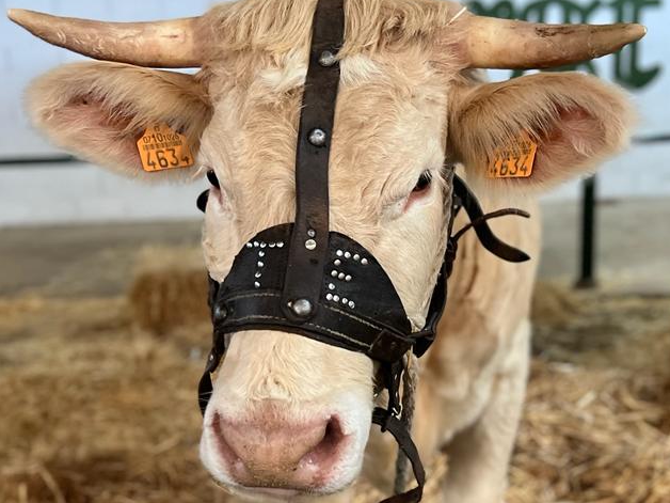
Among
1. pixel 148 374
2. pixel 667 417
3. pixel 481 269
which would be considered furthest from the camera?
pixel 148 374

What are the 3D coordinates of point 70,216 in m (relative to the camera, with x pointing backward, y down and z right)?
(-8.27, -0.36, -2.69)

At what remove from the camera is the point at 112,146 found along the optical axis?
1527mm

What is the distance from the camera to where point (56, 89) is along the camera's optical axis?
144 centimetres

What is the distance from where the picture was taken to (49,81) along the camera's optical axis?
1420mm

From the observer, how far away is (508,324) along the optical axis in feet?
6.21

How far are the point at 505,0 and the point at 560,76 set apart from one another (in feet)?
23.3

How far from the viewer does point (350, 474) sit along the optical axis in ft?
3.36

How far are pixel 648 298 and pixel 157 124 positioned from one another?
4.01 metres

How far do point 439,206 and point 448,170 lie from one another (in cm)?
11

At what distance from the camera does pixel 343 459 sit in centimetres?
102

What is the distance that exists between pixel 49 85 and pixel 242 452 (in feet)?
2.60

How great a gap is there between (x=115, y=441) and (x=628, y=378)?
7.16 ft

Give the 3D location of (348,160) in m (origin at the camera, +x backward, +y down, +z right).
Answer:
(-1.14, -0.13, 0.02)

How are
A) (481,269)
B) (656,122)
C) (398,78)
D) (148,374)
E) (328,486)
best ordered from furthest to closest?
(656,122) > (148,374) > (481,269) > (398,78) > (328,486)

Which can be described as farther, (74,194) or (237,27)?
(74,194)

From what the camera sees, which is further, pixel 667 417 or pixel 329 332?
pixel 667 417

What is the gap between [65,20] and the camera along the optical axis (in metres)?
1.32

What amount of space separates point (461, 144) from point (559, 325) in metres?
3.19

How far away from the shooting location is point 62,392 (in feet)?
11.8

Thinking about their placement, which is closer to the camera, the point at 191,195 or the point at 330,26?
the point at 330,26

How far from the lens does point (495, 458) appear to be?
2057 millimetres

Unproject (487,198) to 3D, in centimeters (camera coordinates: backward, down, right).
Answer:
(-144, -10, 28)
